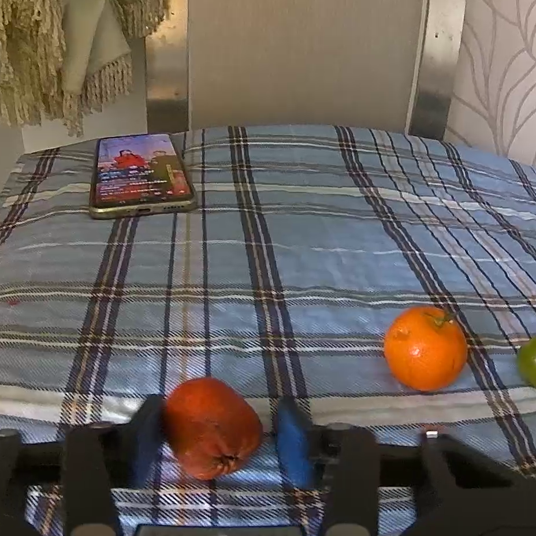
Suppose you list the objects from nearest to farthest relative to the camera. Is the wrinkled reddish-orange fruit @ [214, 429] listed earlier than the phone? Yes
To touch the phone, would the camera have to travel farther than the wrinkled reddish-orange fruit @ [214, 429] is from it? Yes
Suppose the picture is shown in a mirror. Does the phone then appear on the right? Yes
